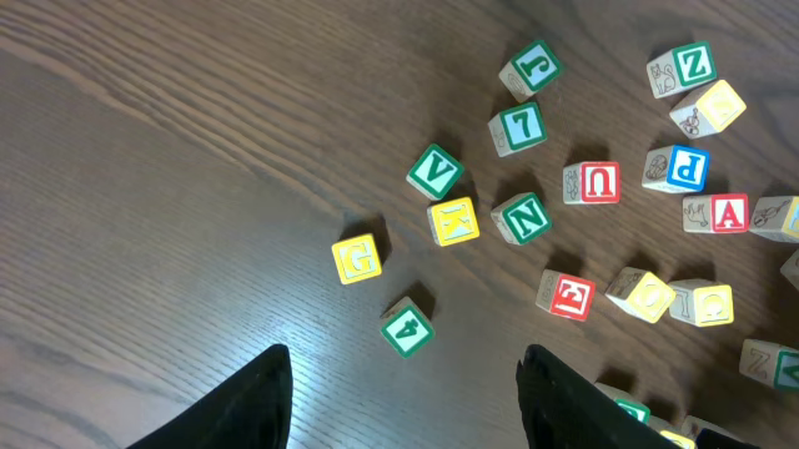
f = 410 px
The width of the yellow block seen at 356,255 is 3.1 cm.
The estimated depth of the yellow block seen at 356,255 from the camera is 29.0 cm.
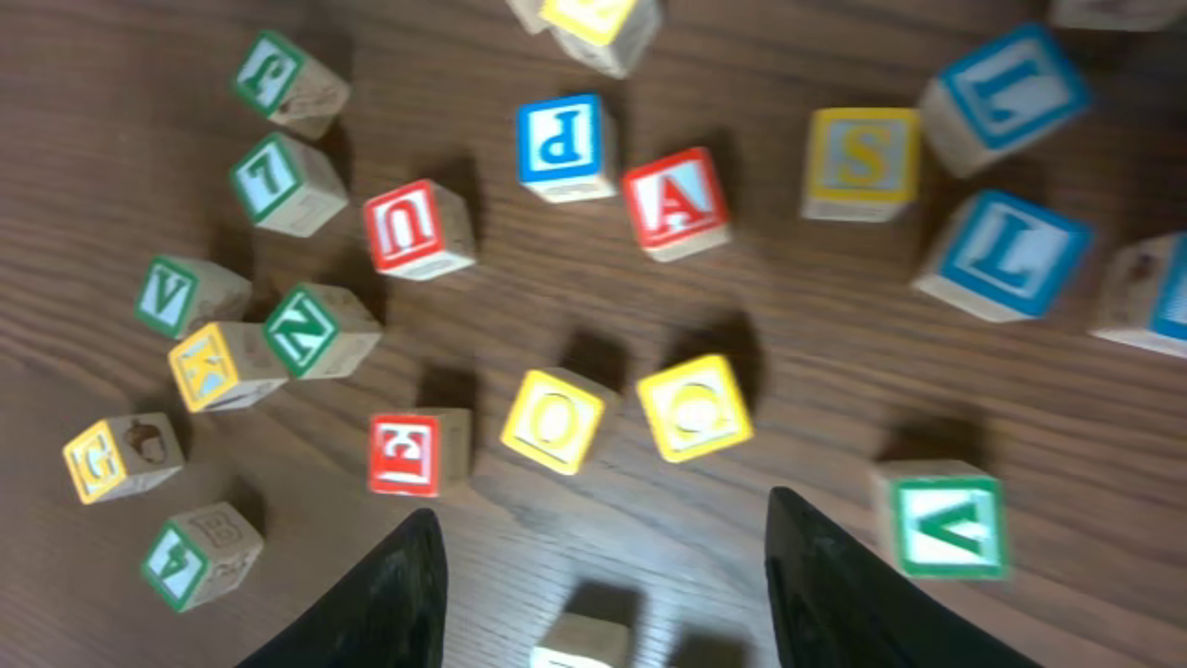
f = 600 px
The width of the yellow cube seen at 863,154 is 3.2 cm.
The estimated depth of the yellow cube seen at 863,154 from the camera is 19.0 cm.
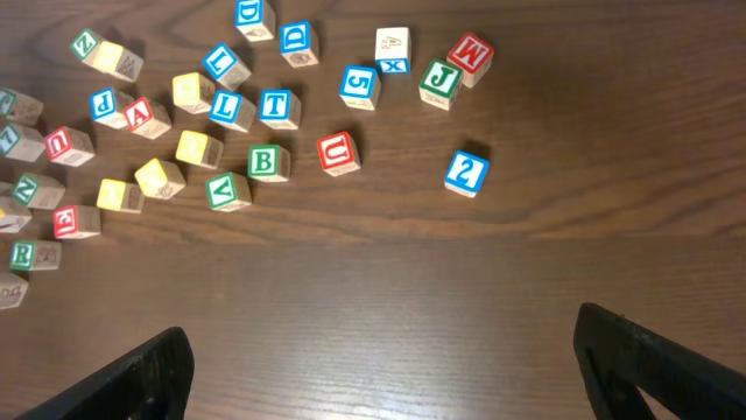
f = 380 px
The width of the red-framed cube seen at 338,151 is 3.4 cm.
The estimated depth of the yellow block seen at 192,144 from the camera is 37.6 cm.
